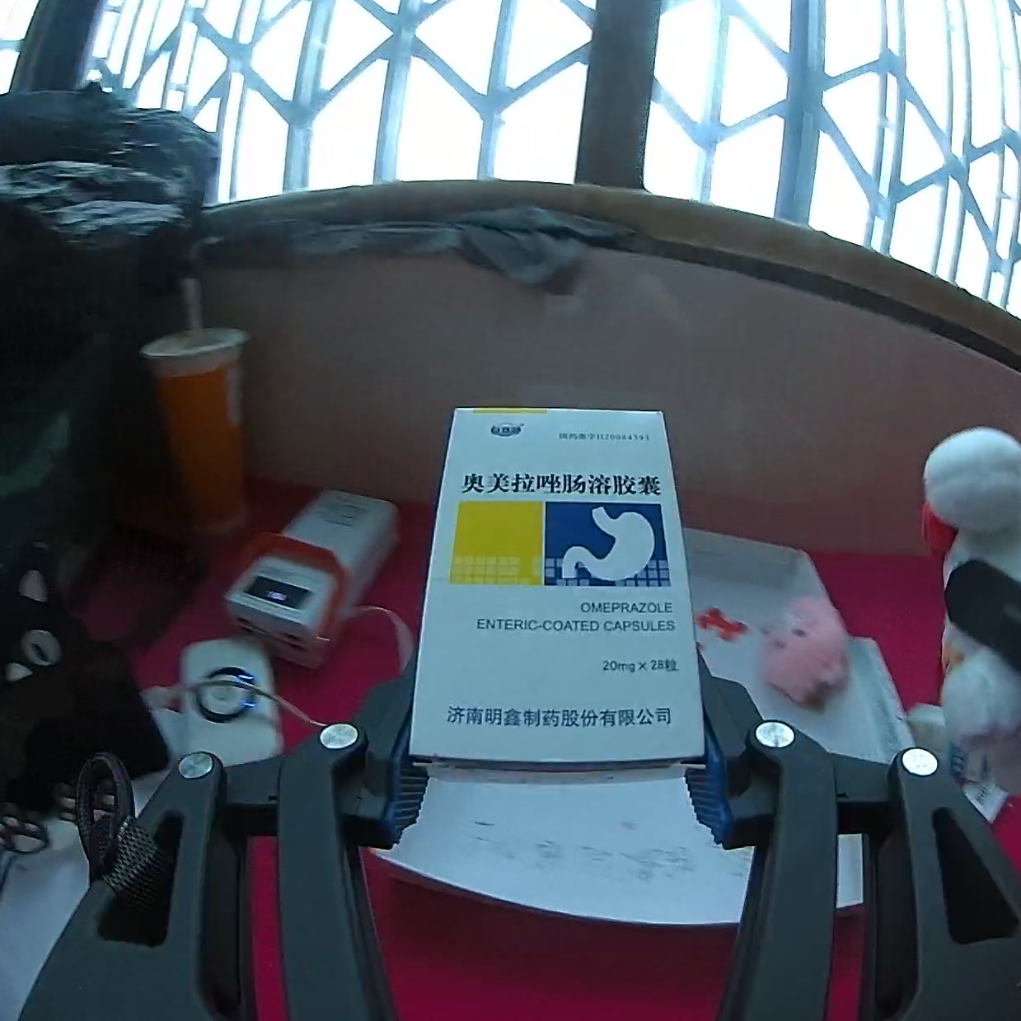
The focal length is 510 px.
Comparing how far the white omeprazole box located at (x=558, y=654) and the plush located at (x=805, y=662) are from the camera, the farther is the plush.
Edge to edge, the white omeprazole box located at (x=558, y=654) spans 4.8 cm.
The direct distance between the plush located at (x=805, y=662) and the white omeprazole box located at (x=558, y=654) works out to 26.3 cm.
